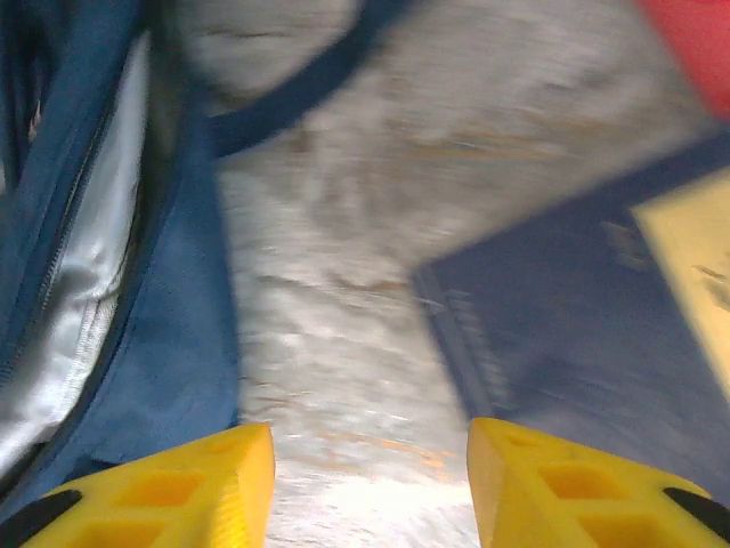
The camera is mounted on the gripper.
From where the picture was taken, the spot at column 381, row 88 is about 194 mm away.
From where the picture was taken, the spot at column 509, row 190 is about 176 mm away.
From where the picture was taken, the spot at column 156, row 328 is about 167 mm away.
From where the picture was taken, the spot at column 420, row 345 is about 194 mm away.
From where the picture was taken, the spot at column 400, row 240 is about 195 mm away.
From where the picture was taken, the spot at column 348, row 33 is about 198 mm away.
